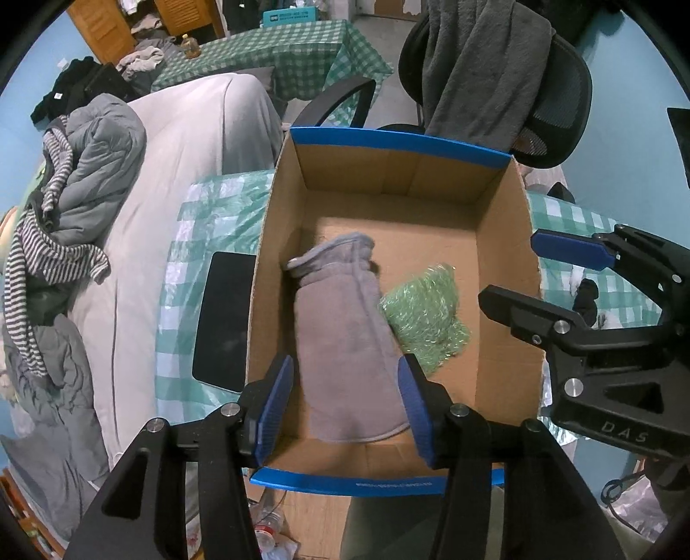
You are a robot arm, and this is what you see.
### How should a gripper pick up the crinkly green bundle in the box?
Gently, with a light squeeze

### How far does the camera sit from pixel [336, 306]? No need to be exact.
23 centimeters

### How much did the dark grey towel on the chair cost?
Can't tell from the photo

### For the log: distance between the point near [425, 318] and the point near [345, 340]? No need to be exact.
9 centimeters

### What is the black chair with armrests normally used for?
Sitting on

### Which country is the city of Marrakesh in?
Morocco

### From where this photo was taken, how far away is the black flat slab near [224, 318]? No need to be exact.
29 centimeters

